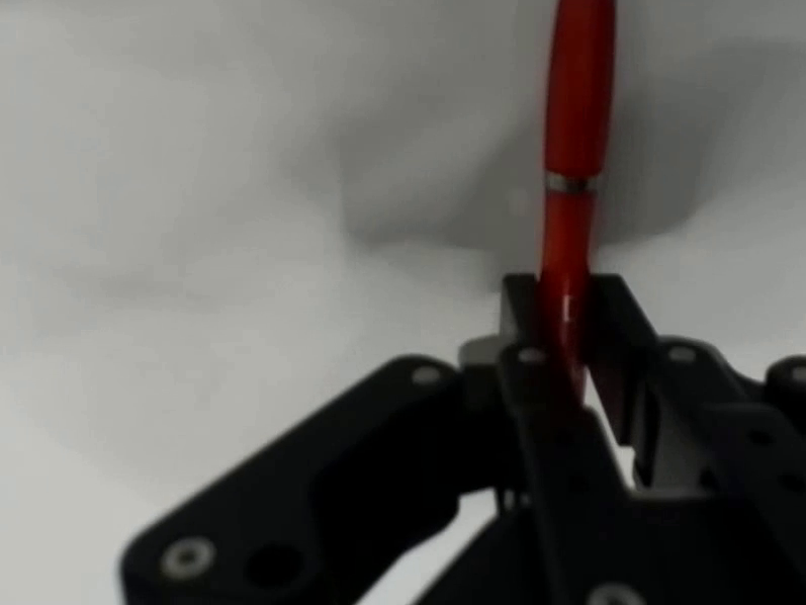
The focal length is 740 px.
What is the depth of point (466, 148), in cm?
17.7
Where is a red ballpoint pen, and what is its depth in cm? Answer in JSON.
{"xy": [579, 77], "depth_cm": 15.2}
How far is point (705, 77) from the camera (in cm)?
17.2
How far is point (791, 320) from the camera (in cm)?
20.4
